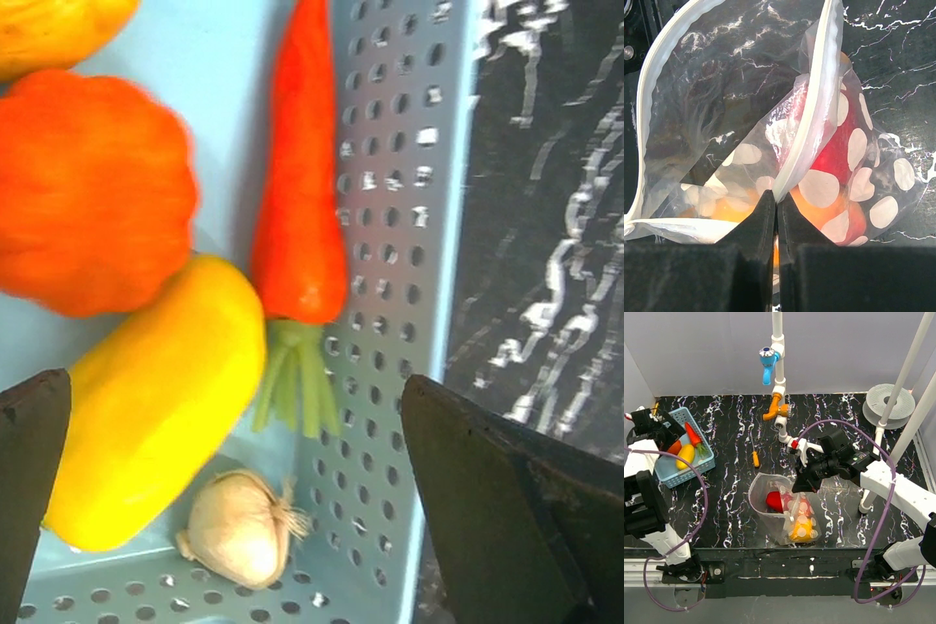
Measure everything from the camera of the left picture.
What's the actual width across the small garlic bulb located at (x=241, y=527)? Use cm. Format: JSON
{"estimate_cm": 4.7}
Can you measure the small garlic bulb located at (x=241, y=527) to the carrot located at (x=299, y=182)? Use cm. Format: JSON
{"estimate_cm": 14.6}
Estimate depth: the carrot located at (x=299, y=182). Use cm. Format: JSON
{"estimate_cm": 23.2}
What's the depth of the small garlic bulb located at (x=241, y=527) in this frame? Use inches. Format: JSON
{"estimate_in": 9.3}
